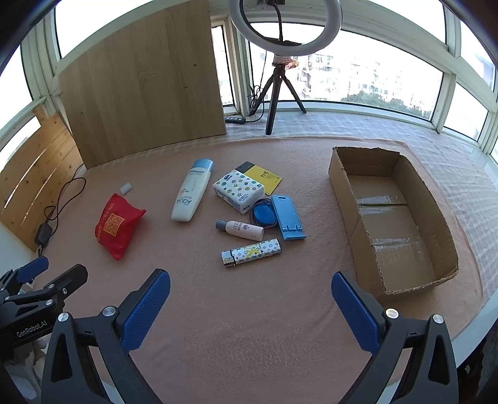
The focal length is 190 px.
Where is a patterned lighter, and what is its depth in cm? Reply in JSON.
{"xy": [270, 247], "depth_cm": 25.8}
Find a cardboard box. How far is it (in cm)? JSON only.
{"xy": [403, 250], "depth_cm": 23.0}
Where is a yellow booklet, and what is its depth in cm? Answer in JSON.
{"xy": [265, 177], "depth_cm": 35.5}
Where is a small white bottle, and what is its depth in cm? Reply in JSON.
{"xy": [189, 197], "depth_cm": 31.3}
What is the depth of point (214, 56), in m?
0.336
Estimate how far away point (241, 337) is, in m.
0.198
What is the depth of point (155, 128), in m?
0.450
